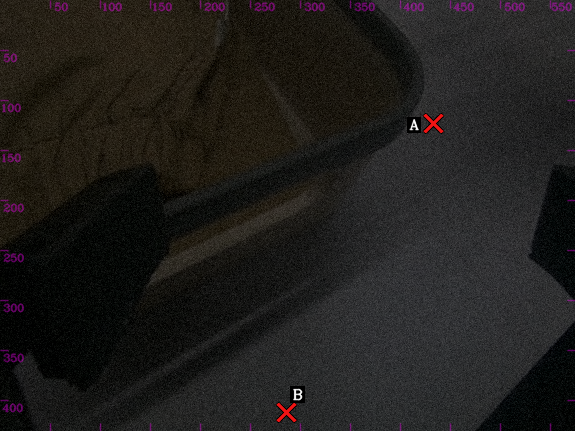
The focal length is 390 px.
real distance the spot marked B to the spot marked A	20.2 centimetres
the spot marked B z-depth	16.2 centimetres
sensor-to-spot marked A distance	25.9 centimetres
